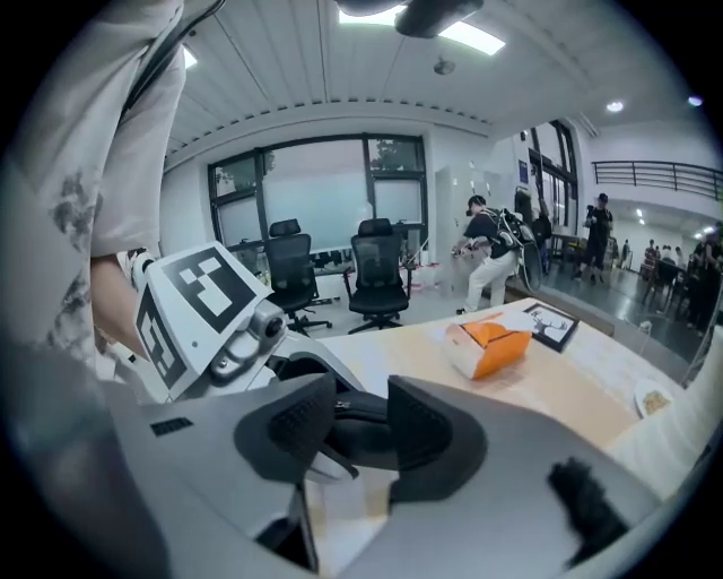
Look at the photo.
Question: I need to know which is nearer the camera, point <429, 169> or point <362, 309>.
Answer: point <362, 309>

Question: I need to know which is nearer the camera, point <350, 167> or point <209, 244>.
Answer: point <209, 244>

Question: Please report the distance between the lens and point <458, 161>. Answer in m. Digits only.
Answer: 2.04

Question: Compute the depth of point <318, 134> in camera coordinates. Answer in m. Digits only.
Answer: 1.93

